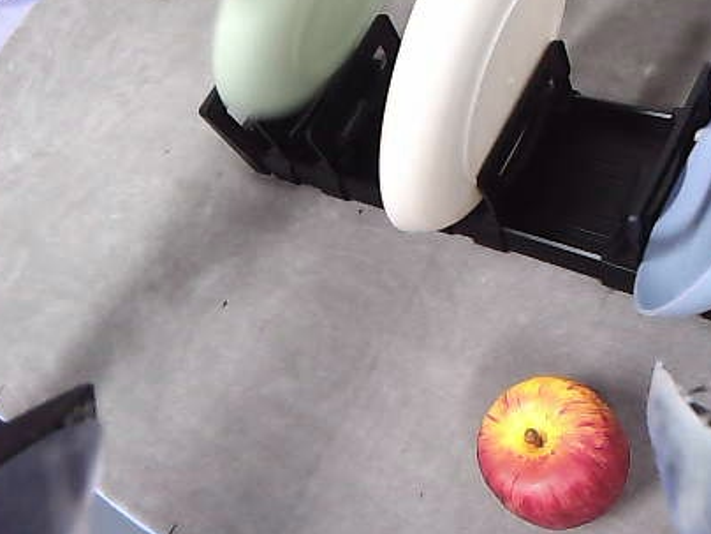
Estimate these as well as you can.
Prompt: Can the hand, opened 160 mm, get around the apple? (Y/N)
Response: Y

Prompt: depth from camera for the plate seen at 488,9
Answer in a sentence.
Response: From the lens, the plate seen at 488,9 is about 366 mm away.

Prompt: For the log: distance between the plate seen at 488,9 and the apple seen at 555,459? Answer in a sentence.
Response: The straight-line distance between the plate seen at 488,9 and the apple seen at 555,459 is 211 mm.

